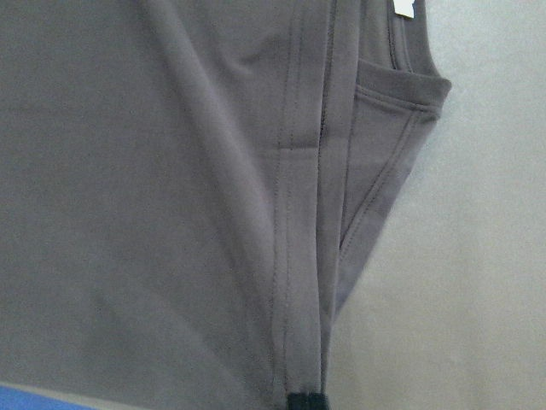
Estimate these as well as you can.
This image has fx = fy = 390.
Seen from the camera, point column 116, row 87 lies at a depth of 21.2 cm.
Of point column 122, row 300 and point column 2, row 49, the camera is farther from point column 2, row 49.
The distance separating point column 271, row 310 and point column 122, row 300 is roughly 7.0 cm.
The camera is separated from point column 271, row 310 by 17.6 cm.
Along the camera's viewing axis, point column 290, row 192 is 20.0 cm out.
